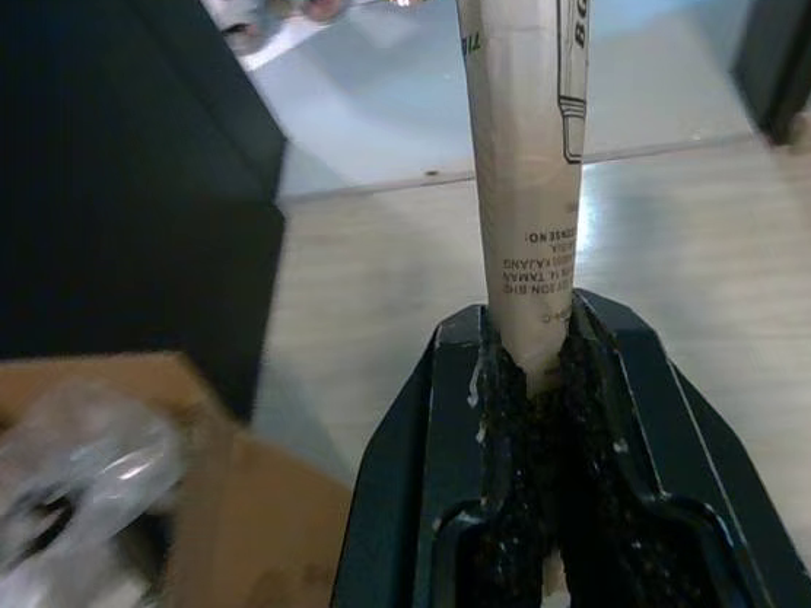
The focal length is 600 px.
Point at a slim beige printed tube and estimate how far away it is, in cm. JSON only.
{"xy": [525, 127], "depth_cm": 7.2}
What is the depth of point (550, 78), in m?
0.070
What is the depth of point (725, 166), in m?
0.896
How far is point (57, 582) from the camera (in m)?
0.337
